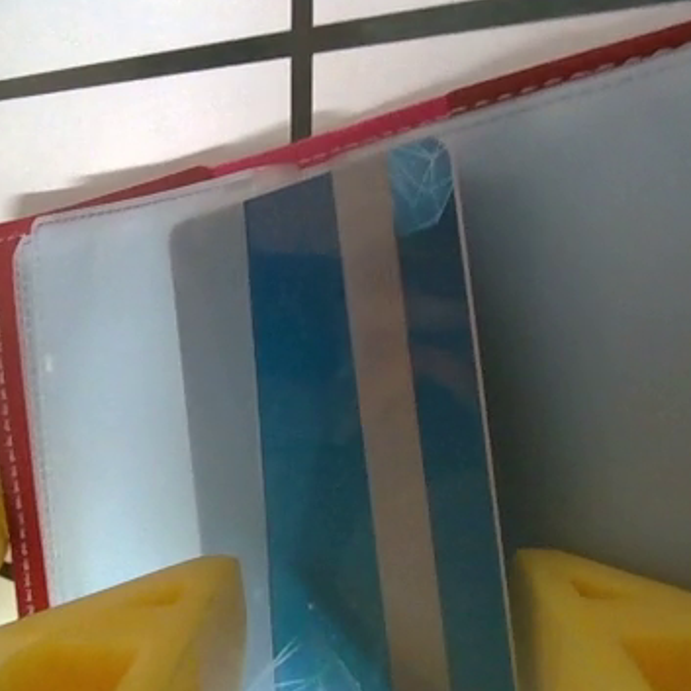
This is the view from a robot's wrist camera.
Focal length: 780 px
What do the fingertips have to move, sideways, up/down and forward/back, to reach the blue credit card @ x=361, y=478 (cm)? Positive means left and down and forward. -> (+0.2, -1.4, +0.4)
